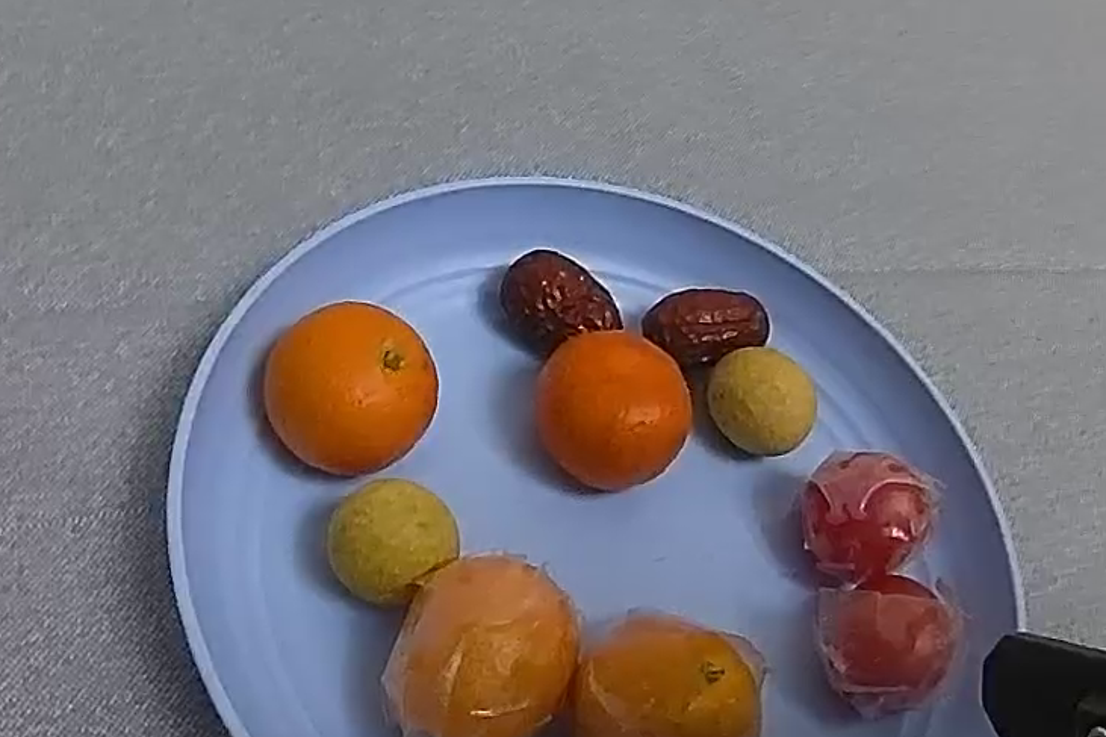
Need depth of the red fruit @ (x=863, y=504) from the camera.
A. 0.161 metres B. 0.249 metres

B

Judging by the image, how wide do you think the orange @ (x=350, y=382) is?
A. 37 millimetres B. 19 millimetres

A

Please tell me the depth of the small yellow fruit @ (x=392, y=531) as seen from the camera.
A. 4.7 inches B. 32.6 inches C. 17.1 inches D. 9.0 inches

D

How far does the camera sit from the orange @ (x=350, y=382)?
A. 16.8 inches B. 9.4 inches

B

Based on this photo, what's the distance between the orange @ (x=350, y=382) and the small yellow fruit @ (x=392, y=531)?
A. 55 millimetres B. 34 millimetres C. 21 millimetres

B

